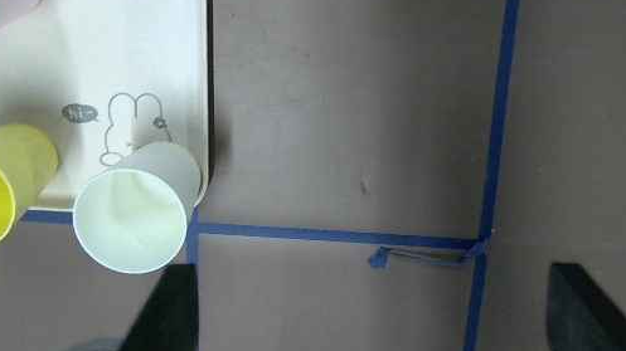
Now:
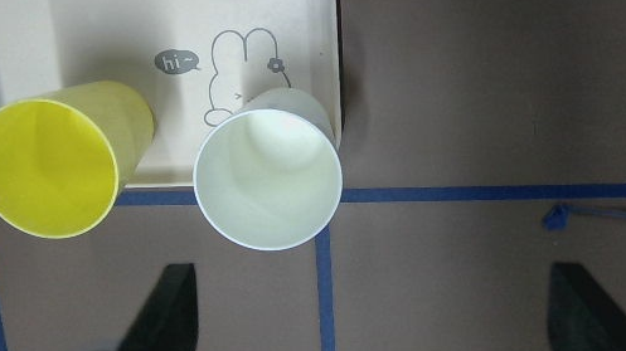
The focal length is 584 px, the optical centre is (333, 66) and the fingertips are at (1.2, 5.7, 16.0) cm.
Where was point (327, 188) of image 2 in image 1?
[181, 228]
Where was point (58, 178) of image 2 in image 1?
out of view
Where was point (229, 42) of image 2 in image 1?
[123, 102]
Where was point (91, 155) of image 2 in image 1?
out of view
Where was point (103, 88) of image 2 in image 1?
[15, 133]
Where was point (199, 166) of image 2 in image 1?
[78, 206]
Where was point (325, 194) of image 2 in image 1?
[178, 233]
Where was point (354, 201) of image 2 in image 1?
[219, 234]
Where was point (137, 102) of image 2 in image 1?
[44, 144]
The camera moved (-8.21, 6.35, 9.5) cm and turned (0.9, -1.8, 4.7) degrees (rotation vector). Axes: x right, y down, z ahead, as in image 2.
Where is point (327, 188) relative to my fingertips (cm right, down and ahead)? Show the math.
Match in image 1: (181, 228)
Lens distortion: small
With the camera's turn undone = (181, 228) rotated by (-0.9, 1.8, -4.7) degrees = (214, 248)
Shift in x = 214 - 327 = -113 px
Pixels from centre = 214 - 333 = -119 px
Depth = (focal length · move right - pixels from centre · move ahead) / shift = (584 · (-8.21) - (-119) · 9.5) / (-113) = (-4794.64 - (-1130.5)) / (-113) = -3664.14 / (-113) = 32.4 cm
Right of the camera = (x - centre x) · depth / focal length = (327 - 333) · 32.4 / 584 = -0.3 cm
Down from the camera = (y - centre y) · depth / focal length = (188 - 66) · 32.4 / 584 = 6.8 cm
Offset = (right, down, depth) - fingertips = (-0.3, 6.8, 32.4) - (1.2, 5.7, 16.0) = (-1.5, 1.1, 16.4) cm
Between the fingers? no
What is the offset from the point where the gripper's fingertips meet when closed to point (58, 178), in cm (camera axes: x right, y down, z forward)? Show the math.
Match in image 1: out of view, so can't triangulate
Estimated depth ≈ 34.6 cm
Right of the camera = (x - centre x) · depth / focal length = (58 - 333) · 34.6 / 584 = -16.3 cm
Down from the camera = (y - centre y) · depth / focal length = (178 - 66) · 34.6 / 584 = 6.6 cm
Offset = (right, down, depth) - fingertips = (-16.3, 6.6, 34.6) - (1.2, 5.7, 16.0) = (-17.5, 0.9, 18.6) cm
Between the fingers? no
